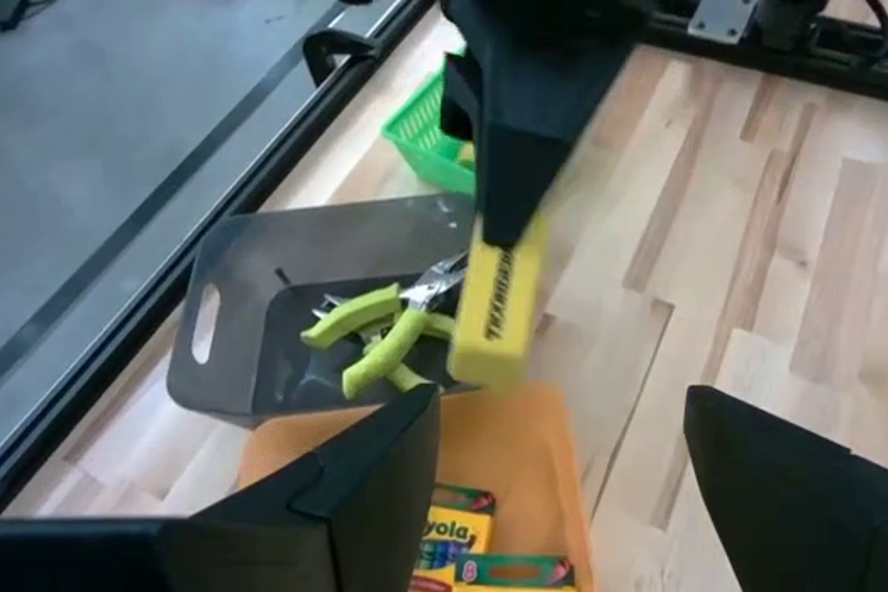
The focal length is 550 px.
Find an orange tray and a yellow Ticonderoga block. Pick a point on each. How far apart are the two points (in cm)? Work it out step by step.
Orange tray: at (505, 457), depth: about 35.2 cm
Yellow Ticonderoga block: at (487, 358), depth: about 16.2 cm
Offset across the image: about 7.9 cm
Depth offset = 35.2 - 16.2 = 19.0 cm
Total distance = sqrt(offset across the image^2 + depth offset^2) = sqrt(7.9^2 + 19.0^2) = 20.6 cm
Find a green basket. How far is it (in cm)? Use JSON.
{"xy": [416, 143], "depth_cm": 46.4}
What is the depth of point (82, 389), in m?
0.377
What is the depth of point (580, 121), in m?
0.158
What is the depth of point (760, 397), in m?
0.362
